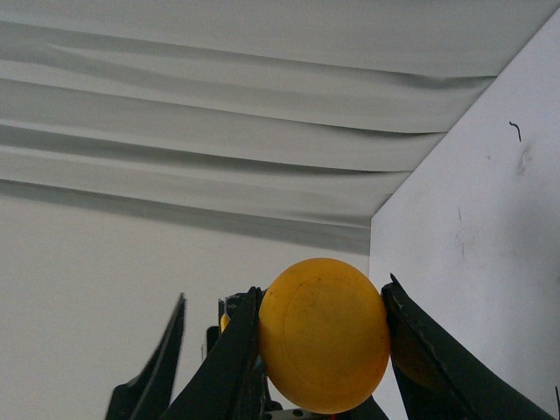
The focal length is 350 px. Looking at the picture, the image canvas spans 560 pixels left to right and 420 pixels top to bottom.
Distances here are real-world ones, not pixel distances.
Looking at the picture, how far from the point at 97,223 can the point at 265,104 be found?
58.4cm

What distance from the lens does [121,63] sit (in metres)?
0.40

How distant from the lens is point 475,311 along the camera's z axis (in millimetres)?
394

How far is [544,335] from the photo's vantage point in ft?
0.97

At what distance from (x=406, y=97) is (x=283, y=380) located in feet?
1.41

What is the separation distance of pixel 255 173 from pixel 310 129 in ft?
0.54

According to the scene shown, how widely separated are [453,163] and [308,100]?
224mm

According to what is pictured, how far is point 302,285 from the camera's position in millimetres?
90

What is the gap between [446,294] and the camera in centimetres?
46.1

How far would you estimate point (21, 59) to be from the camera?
40.3cm

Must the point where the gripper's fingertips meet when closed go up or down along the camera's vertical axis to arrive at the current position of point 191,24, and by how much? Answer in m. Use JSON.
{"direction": "up", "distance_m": 0.206}

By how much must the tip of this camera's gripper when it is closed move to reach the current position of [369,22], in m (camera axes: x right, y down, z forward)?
(0.077, -0.207, 0.232)

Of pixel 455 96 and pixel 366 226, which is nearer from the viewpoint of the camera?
pixel 455 96

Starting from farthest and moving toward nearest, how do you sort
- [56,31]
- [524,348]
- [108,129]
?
[108,129] → [56,31] → [524,348]

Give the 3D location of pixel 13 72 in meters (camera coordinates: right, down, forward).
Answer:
(-0.327, -0.174, 0.423)

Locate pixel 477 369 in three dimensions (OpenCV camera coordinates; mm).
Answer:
(38, 30, 67)

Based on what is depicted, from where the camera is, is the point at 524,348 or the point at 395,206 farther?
the point at 395,206

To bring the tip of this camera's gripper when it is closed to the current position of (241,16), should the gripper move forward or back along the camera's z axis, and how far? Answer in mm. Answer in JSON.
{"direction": "forward", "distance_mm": 227}

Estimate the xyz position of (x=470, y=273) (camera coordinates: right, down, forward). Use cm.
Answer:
(22.7, 7.1, 41.6)

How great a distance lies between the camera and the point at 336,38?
0.35m

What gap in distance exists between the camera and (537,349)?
0.984ft

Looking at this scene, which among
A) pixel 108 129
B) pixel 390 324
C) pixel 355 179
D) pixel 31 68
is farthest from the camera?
pixel 355 179

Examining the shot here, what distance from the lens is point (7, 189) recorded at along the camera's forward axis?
2.719 ft

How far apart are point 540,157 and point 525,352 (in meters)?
0.18

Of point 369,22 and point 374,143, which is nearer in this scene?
point 369,22

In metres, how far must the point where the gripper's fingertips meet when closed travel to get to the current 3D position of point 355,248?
0.79

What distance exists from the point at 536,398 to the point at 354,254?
0.57m
